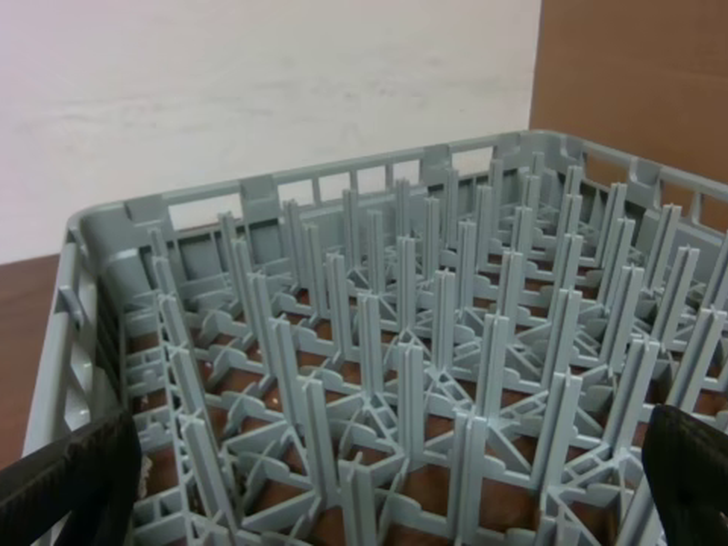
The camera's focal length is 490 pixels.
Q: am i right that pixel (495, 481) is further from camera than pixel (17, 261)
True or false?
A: false
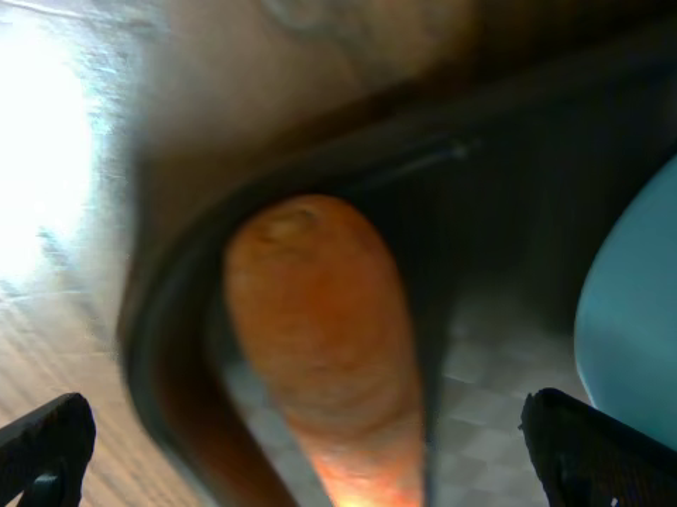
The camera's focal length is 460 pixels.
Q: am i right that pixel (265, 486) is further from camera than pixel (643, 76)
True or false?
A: true
